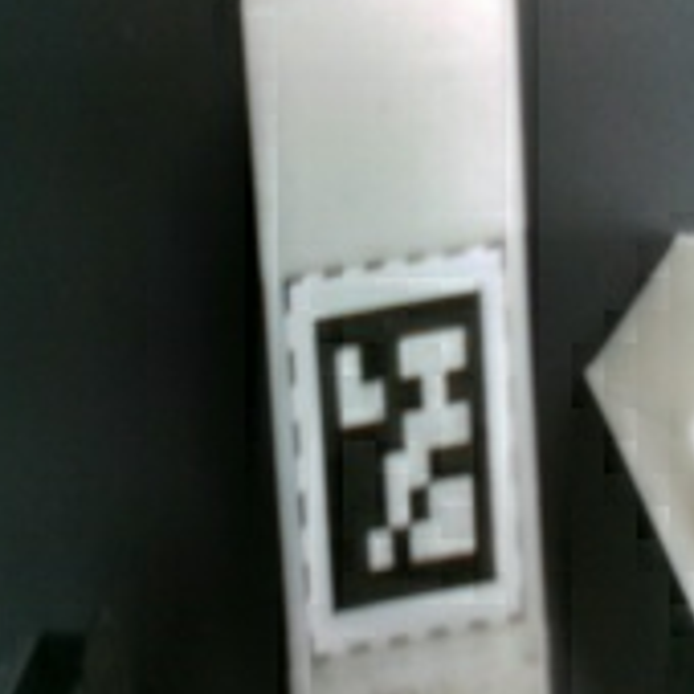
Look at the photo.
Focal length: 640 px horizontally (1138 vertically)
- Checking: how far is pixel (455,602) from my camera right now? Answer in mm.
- It's roughly 77 mm from the lens.
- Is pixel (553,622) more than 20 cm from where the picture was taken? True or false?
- false
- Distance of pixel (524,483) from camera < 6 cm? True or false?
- false
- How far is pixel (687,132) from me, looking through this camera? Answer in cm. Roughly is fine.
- The depth is 11 cm.
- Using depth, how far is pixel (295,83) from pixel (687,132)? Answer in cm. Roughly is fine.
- I get 7 cm.
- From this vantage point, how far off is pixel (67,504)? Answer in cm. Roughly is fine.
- About 10 cm from the camera.
